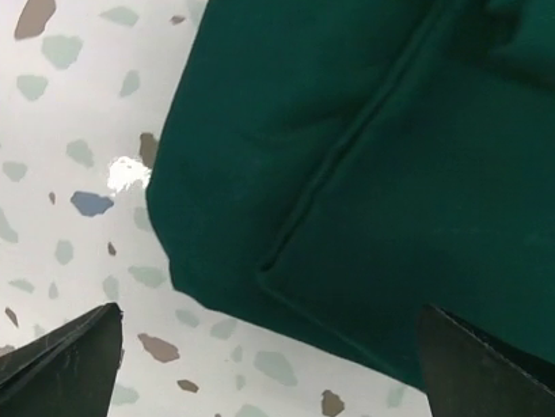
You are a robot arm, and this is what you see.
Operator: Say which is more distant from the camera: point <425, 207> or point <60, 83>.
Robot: point <60, 83>
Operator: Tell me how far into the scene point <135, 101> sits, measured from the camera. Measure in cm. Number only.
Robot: 21.6
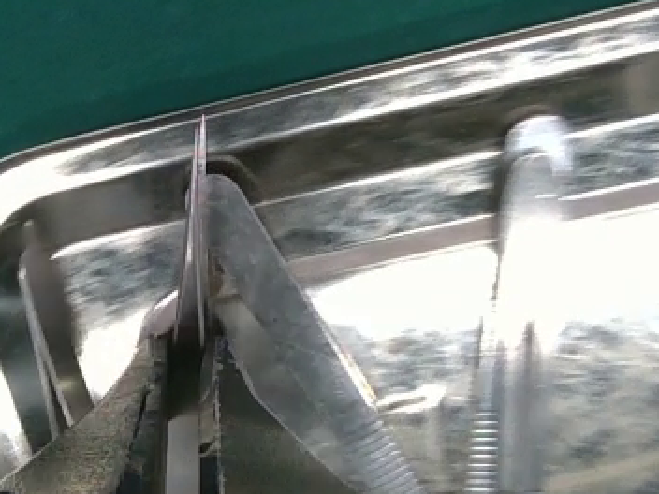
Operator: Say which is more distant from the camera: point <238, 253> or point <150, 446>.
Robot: point <238, 253>
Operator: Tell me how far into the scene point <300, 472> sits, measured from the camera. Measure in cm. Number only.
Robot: 8.1
